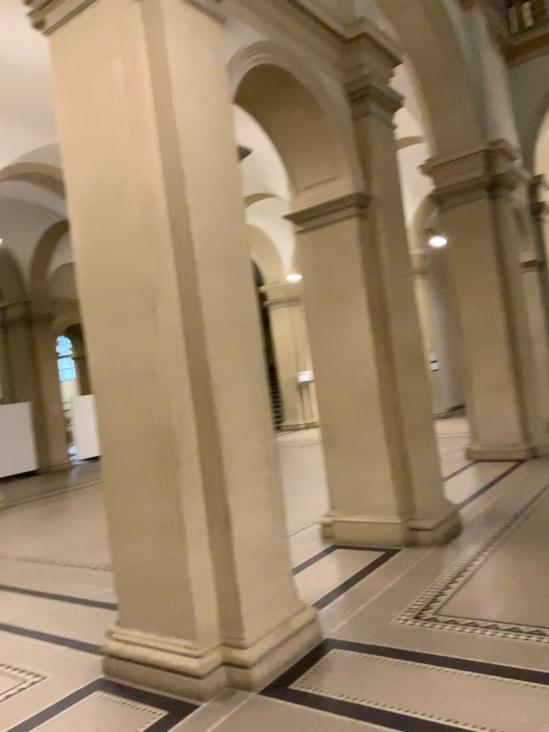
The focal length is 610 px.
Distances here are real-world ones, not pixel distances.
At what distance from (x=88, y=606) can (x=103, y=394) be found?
6.91 feet

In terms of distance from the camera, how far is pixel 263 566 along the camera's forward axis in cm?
355

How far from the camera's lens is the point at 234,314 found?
140 inches

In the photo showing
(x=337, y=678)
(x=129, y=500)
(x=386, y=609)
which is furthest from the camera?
(x=386, y=609)

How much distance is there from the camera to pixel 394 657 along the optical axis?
3334 millimetres

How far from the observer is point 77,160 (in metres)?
3.69

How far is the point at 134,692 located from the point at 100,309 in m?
2.17

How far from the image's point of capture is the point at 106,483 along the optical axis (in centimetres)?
364

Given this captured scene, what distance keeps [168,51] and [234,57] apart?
0.53 m

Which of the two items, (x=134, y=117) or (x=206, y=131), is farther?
(x=206, y=131)

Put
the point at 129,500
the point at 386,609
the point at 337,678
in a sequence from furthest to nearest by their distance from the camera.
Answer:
1. the point at 386,609
2. the point at 129,500
3. the point at 337,678

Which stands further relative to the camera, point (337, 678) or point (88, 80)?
point (88, 80)

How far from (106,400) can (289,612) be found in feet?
5.44

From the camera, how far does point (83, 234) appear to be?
3.70 metres

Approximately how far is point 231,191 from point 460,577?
3114mm

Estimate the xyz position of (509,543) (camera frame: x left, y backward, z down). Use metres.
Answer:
(-1.89, -4.94, 1.45)

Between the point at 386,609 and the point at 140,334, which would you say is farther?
the point at 386,609

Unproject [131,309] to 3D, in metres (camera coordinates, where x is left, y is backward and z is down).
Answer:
(0.82, -3.45, -0.31)

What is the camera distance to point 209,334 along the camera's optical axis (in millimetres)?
3480

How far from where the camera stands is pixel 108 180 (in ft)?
11.5

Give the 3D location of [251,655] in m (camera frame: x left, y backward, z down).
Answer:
(0.13, -3.28, 1.56)

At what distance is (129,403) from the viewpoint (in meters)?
3.51

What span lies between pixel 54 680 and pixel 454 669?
7.56ft
